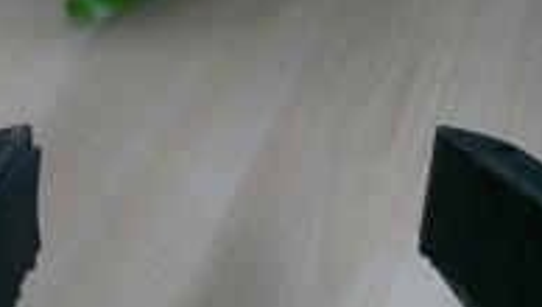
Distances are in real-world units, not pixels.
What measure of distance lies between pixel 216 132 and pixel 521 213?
0.421 feet

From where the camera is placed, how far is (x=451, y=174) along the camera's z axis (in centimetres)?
10.0

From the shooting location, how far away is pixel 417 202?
8.05 inches

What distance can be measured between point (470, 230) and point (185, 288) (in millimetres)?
94

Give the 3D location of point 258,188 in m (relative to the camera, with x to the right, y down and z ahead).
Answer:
(-0.005, 0.011, 0.193)

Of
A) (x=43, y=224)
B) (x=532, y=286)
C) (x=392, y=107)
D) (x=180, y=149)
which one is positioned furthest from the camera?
(x=392, y=107)

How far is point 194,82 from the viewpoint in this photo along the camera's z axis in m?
0.212

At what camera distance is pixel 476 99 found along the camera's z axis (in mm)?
239

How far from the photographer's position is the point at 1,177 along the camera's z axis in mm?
80

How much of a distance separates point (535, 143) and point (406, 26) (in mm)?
66

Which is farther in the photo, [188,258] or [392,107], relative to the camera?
[392,107]

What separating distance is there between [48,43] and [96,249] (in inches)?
3.28

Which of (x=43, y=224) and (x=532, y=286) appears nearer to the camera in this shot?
(x=532, y=286)

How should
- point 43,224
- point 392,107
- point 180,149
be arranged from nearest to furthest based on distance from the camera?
point 43,224 → point 180,149 → point 392,107

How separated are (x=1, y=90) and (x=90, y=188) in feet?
0.161

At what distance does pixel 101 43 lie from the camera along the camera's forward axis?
0.700ft

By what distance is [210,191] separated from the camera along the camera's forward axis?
188 mm

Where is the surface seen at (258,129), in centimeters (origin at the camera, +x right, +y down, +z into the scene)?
(-0.5, -0.8, 20.7)

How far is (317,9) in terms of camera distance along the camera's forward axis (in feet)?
0.818

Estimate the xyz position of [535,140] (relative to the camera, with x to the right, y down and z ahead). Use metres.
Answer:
(0.092, -0.005, 0.232)

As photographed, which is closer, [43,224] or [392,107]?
[43,224]

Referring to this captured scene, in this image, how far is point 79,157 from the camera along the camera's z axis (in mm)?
184

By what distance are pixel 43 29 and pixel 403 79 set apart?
0.135 meters
